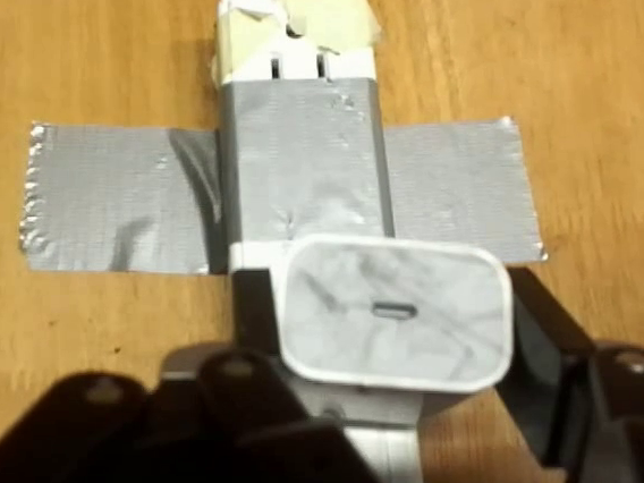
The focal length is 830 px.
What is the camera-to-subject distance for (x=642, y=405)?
11.5 cm

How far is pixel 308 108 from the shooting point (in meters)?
0.238

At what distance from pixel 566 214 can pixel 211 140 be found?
0.370 ft

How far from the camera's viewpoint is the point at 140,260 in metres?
0.247

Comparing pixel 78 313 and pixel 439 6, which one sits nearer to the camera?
pixel 78 313

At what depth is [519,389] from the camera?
15.3cm

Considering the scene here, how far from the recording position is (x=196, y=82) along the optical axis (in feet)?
0.891

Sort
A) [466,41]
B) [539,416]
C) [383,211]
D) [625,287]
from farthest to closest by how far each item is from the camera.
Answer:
[466,41] > [625,287] > [383,211] > [539,416]

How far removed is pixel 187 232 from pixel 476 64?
0.365 feet

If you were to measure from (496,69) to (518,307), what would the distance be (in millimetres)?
144

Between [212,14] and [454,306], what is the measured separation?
16.5 centimetres

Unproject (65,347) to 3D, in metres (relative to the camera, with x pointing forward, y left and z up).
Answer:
(0.235, 0.075, -0.031)

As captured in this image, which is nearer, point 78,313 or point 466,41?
point 78,313

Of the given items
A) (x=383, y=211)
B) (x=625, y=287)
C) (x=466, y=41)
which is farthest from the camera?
(x=466, y=41)

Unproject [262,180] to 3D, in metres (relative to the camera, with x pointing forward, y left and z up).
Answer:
(0.229, 0.017, 0.017)

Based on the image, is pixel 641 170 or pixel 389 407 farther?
pixel 641 170

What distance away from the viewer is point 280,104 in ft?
0.780

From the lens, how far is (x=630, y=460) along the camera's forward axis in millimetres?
95

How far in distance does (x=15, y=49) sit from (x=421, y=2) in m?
0.136

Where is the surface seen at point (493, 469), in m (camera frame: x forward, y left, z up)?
(0.236, -0.048, -0.064)

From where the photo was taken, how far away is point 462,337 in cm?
15.4

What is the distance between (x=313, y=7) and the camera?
250 mm
